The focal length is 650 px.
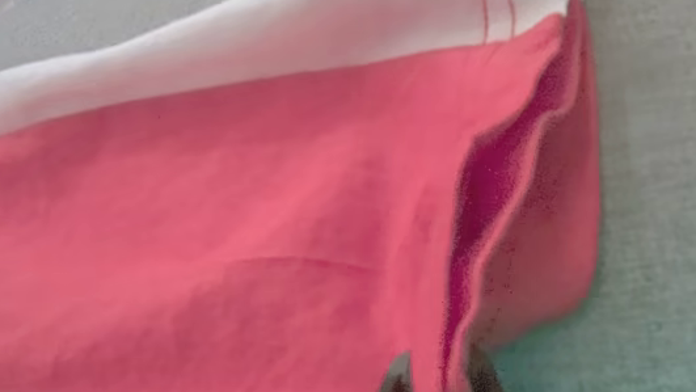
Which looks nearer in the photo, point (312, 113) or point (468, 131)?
point (468, 131)

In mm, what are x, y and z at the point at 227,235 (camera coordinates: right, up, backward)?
(-24, -8, -134)

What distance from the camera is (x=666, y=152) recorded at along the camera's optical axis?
115 millimetres

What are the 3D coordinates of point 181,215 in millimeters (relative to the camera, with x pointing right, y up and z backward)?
(-35, -5, -145)

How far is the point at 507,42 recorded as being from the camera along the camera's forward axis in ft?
0.458

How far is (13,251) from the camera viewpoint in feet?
0.522

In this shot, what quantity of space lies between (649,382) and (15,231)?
0.479ft

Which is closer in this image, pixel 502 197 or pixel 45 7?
pixel 502 197

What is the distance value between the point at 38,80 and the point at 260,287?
0.092 metres

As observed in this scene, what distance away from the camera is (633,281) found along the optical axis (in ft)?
0.329

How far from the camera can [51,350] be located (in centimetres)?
12.1

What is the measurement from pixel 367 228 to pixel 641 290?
1.93 inches

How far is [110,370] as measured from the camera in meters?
0.116

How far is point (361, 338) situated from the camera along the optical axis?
105mm

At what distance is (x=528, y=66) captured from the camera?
0.426ft

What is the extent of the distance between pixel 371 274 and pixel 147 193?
65 mm

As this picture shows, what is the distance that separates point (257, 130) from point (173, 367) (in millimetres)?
59

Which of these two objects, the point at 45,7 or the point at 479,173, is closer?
the point at 479,173

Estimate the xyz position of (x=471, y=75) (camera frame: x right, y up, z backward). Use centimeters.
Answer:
(2.5, 2.4, -13.7)

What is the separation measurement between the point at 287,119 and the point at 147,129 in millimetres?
36

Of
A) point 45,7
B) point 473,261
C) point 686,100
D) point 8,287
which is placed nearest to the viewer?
point 473,261

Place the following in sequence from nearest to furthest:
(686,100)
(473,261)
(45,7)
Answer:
(473,261), (686,100), (45,7)

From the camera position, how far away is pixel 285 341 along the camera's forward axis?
0.110 meters
